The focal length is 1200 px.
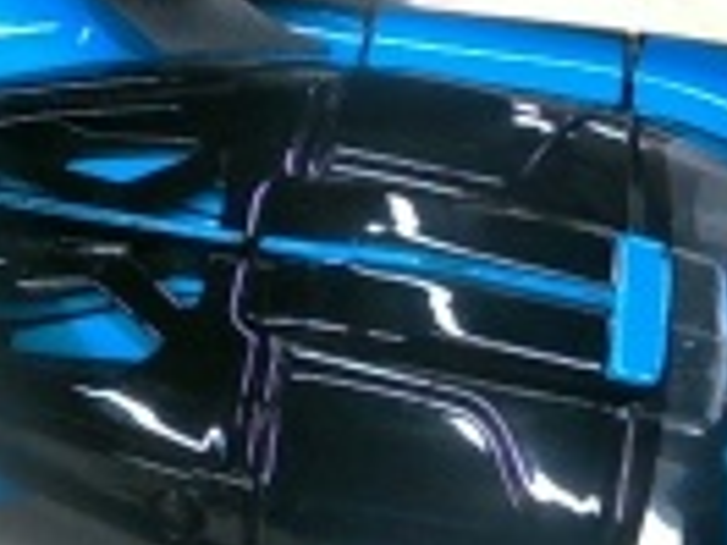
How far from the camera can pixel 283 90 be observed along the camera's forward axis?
10.0 cm

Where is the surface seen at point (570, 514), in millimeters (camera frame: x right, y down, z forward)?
(15, 17, 89)

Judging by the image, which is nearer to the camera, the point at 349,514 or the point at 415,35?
the point at 349,514

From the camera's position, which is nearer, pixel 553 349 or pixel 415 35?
pixel 553 349

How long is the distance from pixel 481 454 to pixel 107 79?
0.05m

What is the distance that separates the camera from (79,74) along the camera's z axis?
0.10 metres

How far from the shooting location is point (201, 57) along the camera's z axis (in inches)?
4.12

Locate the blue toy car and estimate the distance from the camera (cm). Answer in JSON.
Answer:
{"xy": [399, 377], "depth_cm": 8.9}

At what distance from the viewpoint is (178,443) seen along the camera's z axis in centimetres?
9.0

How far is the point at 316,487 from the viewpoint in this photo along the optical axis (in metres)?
0.09

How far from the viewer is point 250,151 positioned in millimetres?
96

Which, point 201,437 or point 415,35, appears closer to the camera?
point 201,437

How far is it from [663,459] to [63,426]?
1.76 inches

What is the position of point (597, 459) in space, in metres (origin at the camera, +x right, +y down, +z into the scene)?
(0.017, 0.013, 0.089)

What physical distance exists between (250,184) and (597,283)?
0.03 m

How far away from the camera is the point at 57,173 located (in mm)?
99

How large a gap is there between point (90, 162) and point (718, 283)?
0.05m

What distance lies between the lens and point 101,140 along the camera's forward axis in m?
0.10
